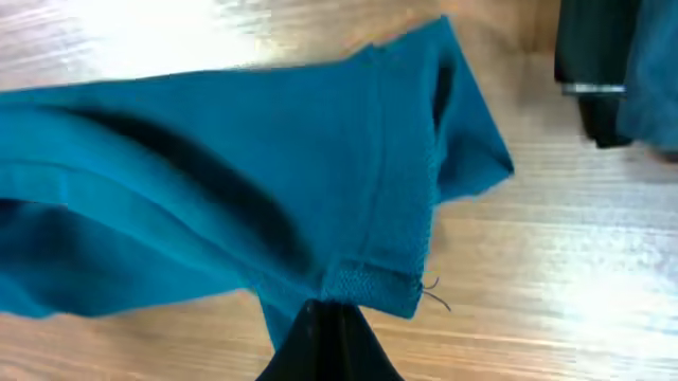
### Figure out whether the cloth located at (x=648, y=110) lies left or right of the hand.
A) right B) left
A) right

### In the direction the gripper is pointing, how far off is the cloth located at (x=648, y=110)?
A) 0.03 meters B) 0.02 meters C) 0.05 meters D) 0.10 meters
C) 0.05 meters

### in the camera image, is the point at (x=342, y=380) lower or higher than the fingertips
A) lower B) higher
A) lower

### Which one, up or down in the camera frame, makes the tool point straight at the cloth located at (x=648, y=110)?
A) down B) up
B) up

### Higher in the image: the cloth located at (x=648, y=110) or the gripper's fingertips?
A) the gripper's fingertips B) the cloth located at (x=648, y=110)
B) the cloth located at (x=648, y=110)

